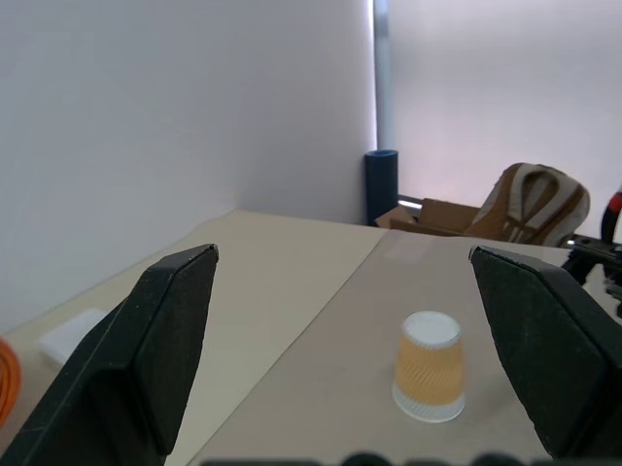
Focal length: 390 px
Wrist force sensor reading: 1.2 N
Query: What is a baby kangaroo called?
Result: A joey
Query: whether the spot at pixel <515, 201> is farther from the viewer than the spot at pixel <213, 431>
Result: Yep.
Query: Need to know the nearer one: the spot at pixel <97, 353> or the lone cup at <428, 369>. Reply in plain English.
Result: The spot at pixel <97, 353>.
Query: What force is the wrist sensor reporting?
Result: The wrist sensor is reporting 1.2 N.
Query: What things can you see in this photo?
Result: Gripper fingers, cup, table, cardboard box, striped brown object, dark blue cylinder, white object, orange object
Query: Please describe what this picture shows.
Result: Two dark gripper fingers reach over a pale table with an upside-down cup on it, with a cardboard box and a few other items near the wall behind.
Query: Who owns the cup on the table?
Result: I can't tell from the photo who owns the cup.
